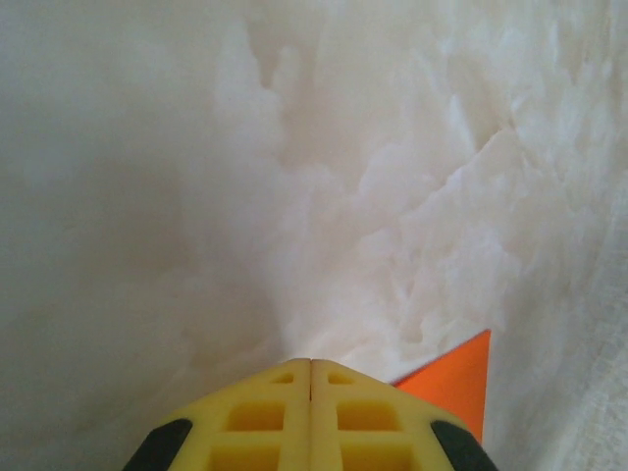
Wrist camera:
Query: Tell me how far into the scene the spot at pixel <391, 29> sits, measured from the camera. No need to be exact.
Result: 108 mm from the camera.
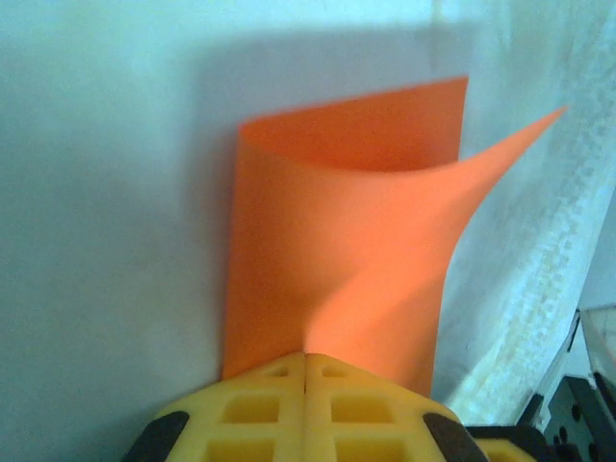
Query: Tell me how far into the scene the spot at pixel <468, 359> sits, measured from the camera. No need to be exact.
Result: 204 mm from the camera.
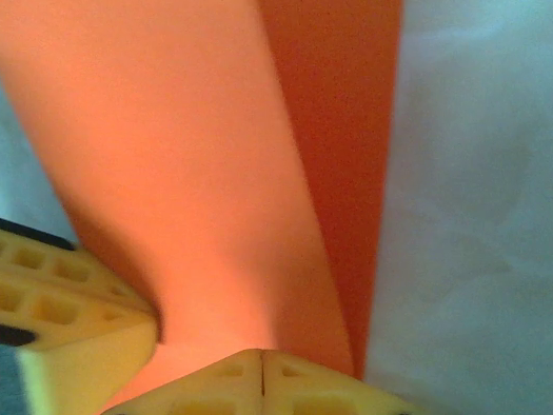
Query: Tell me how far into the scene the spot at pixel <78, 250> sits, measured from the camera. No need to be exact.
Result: 128 mm from the camera.
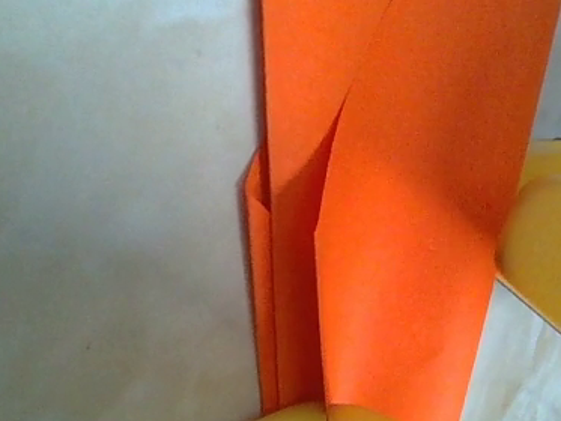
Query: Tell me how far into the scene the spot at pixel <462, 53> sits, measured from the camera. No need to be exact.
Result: 91 mm from the camera.
